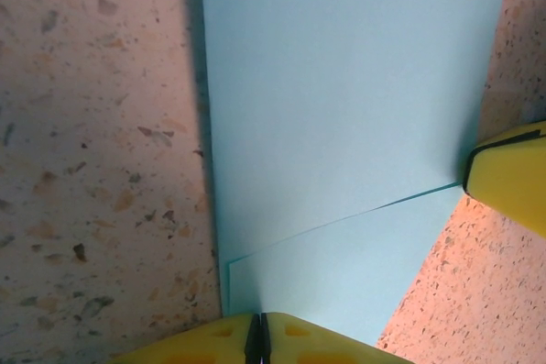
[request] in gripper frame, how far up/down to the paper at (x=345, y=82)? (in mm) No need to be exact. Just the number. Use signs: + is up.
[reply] 59
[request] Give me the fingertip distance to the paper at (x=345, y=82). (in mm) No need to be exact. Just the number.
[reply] 67
